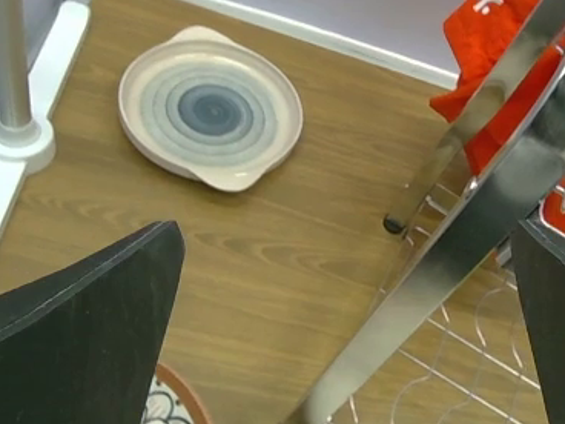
Q: Please tell me the depth of the spot at pixel (275, 265) as seen from the camera. (Unit: millimeters) Digits only.
A: 576
Q: If you stretched a string from the spot at pixel (558, 171) straight to the spot at pixel (261, 392), how long would it be (millimeters)? Digits only.
A: 385
Q: Find the distance between the spot at pixel (275, 265) and the spot at pixel (135, 31). (Unit: millimeters) Digits only.
A: 324
Q: Quick one: the spot at pixel (558, 171) or the spot at pixel (383, 308), which is farther out from the camera?
A: spot at pixel (383, 308)
Q: Could you work out the distance between the spot at pixel (383, 308) and the spot at pixel (39, 2) (millimeters)? Digits only.
A: 596
Q: I'd like the distance from the camera to the spot at pixel (39, 2). (Unit: millimeters) Digits only.
A: 692
Q: What's the z-distance of the spot at pixel (341, 19) from the camera (millimeters)? Digits only.
A: 766
